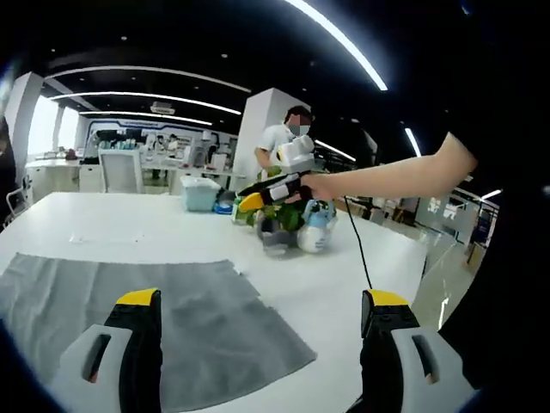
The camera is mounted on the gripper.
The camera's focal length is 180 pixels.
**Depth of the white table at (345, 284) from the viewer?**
45.6 centimeters

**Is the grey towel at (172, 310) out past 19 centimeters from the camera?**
yes

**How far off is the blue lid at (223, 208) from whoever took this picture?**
86.9 centimeters

